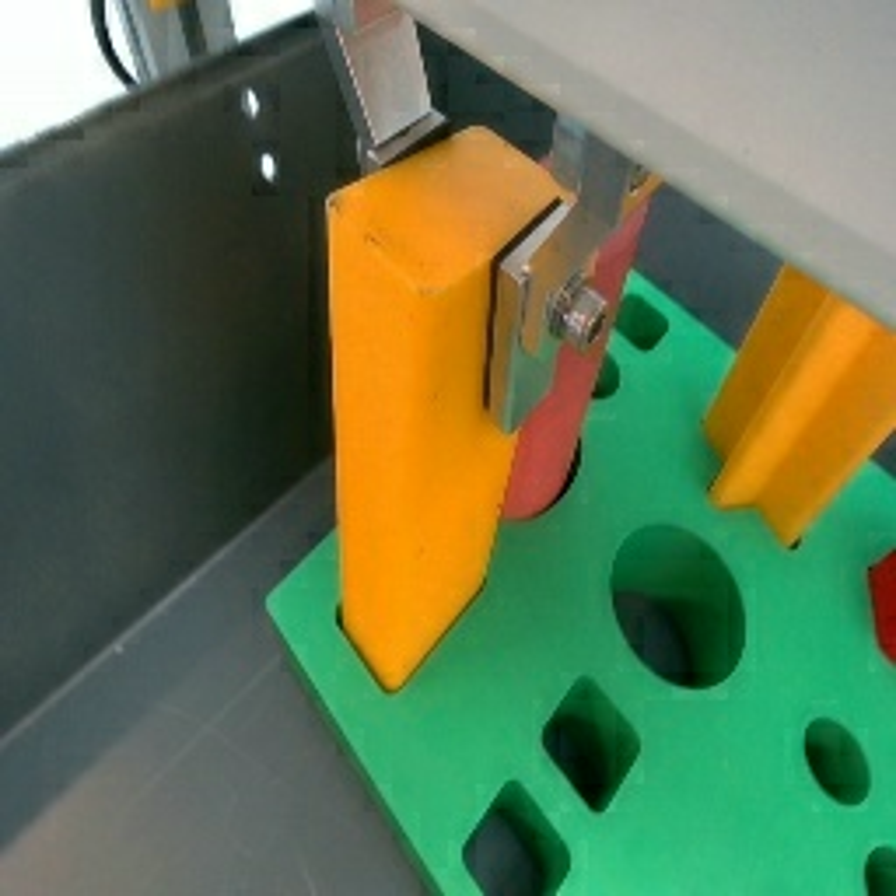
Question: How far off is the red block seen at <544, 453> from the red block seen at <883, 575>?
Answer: ~5.5 in.

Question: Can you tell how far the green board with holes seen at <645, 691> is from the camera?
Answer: ~7.6 in.

